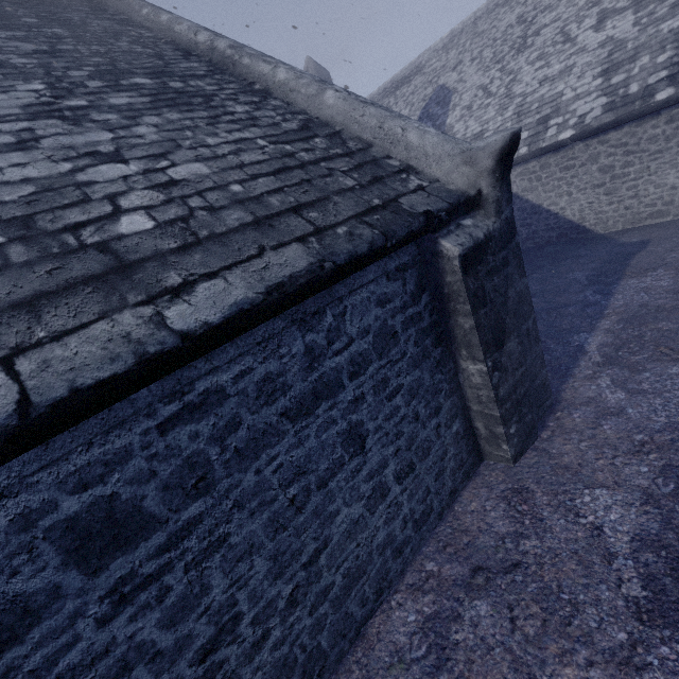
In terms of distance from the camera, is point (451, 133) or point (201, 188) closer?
point (201, 188)

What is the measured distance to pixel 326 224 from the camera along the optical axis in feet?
8.84

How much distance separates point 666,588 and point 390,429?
85.6 inches

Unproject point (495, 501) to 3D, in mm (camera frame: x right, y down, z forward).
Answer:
(1610, 1664, 3492)

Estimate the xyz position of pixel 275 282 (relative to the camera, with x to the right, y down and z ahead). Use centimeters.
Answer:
(-41, -36, 214)

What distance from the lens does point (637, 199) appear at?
9.24 metres

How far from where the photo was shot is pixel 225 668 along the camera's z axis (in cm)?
214

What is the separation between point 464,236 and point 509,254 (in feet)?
2.42

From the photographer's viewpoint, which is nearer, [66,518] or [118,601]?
[66,518]

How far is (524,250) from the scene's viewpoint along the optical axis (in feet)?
37.8

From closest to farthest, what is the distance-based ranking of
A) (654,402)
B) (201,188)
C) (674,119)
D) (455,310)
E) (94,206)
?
(94,206), (201,188), (455,310), (654,402), (674,119)

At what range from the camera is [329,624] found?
2.65 m

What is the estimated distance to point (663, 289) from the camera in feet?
19.7

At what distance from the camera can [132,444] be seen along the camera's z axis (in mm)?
1810

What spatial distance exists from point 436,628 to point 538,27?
1716 cm

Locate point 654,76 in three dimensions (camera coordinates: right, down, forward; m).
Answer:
(7.69, -6.42, 8.30)

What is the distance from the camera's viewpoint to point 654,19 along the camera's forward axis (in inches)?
346

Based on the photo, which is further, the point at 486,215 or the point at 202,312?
the point at 486,215

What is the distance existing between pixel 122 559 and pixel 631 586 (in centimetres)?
341

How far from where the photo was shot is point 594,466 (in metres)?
3.44

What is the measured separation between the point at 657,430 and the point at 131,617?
4.79 meters

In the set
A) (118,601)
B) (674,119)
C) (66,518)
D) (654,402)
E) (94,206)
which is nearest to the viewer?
(66,518)

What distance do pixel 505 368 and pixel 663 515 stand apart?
167 centimetres
